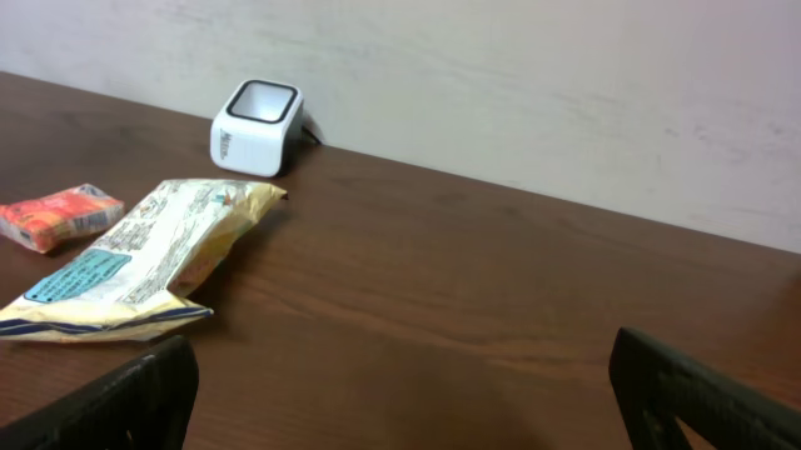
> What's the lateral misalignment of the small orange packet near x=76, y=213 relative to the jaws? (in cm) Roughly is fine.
Roughly 26 cm left.
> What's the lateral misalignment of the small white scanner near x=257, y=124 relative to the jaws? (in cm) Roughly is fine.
Roughly 17 cm left.
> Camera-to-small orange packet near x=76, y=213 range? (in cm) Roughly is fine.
About 33 cm.
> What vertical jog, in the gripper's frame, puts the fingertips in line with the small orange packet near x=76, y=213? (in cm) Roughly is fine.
It's 6 cm down.
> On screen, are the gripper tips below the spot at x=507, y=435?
No.
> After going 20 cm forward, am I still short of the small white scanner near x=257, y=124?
Yes.
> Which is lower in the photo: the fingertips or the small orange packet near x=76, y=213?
In the photo, the fingertips appear lower than the small orange packet near x=76, y=213.
